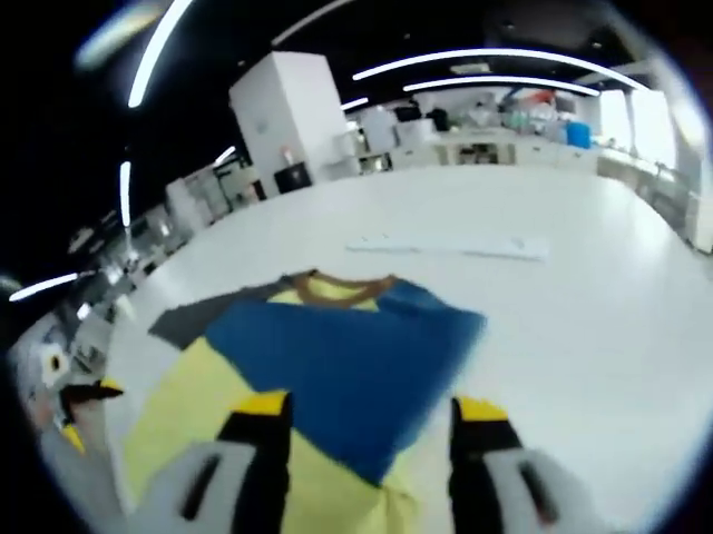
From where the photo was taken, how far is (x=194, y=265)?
670 mm

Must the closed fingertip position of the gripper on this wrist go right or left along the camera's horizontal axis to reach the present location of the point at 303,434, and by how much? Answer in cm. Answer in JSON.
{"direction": "left", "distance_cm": 5.9}

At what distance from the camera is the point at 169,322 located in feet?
1.233

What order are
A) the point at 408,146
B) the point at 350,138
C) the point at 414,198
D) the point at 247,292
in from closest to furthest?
the point at 247,292 → the point at 414,198 → the point at 408,146 → the point at 350,138

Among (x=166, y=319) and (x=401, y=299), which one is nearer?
(x=401, y=299)

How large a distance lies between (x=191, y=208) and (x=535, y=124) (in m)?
8.067

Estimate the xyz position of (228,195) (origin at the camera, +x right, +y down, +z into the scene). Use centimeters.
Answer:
(-340.5, -229.9, 471.5)

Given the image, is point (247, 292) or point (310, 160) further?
point (310, 160)

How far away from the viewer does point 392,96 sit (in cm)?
420.5

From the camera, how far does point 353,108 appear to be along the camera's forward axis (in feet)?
15.314

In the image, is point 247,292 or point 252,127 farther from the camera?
point 252,127

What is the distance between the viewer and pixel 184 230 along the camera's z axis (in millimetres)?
4023

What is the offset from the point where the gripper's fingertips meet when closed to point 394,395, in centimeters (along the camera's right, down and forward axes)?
(0.8, 2.0, 2.4)

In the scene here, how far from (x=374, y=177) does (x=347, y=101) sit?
562.7cm

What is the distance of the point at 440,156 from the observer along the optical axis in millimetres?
2134

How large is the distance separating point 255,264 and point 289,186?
7.587 ft

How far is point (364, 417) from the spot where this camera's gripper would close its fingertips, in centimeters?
4.1

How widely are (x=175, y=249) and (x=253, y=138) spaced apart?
334.1cm

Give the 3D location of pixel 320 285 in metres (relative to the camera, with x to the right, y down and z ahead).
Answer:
(-0.061, -0.004, 0.301)

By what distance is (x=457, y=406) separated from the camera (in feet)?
0.302

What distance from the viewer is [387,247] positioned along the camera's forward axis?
1.137 ft

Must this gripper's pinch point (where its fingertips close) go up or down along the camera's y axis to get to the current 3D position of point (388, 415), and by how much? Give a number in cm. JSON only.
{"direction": "down", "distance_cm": 3.0}

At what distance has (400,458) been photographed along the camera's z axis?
0.116 meters

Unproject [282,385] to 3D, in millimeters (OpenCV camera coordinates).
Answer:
(-76, 87, 187)

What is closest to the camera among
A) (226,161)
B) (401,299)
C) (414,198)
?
(401,299)

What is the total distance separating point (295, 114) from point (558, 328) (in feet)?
9.711

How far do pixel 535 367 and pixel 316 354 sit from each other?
0.188 m
